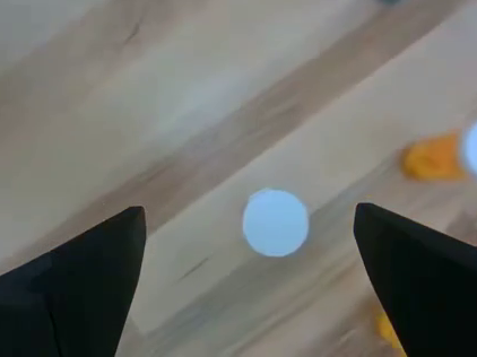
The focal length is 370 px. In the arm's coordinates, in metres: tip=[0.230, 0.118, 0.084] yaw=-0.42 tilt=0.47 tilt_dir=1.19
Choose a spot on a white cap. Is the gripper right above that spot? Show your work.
White cap: pixel (275, 226)
Spot straight below the gripper: (240, 215)
Offset right in the picture ~ 0.015 m
Offset up in the picture ~ -0.006 m
Picture right, in the arm's axes = (cos(yaw), sin(yaw)) = (cos(-0.42), sin(-0.42)) = (0.913, -0.408)
Picture up, in the arm's axes = (-sin(yaw), cos(yaw)) = (0.408, 0.913)
Move = offset right * picture right + offset up * picture up = 0.015 * (0.913, -0.408) + (-0.006) * (0.408, 0.913) = (0.011, -0.012) m
Target = tip + move = (0.230, 0.118) + (0.011, -0.012) = (0.241, 0.106) m
Distance to move = sqrt(0.011**2 + (-0.012)**2) = 0.016 m
Lined up (within 0.02 m)? 0.016 < 0.02, so yes
